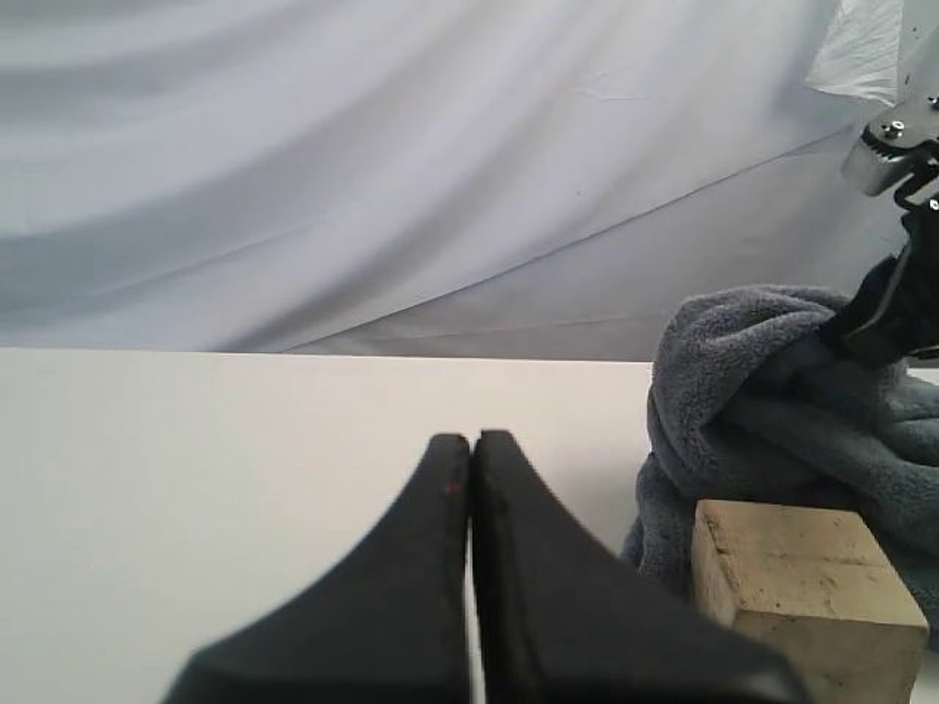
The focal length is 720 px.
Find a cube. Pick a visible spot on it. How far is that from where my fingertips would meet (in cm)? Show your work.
Where the fingertips would meet: at (476, 511), depth ≈ 12.0 cm
Cube: at (801, 588), depth ≈ 20.0 cm
Forward = object depth − fingertip depth = 20.0 − 12.0 = 8.0 cm
Right of the fingertips ≈ 9.0 cm
Down from the fingertips ≈ 4.2 cm
Total distance = √(forward² + right² + down²) = √(8.0² + 9.0² + 4.2²) = 12.8 cm
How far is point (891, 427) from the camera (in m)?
0.247
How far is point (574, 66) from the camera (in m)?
0.675
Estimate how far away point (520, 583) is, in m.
0.072
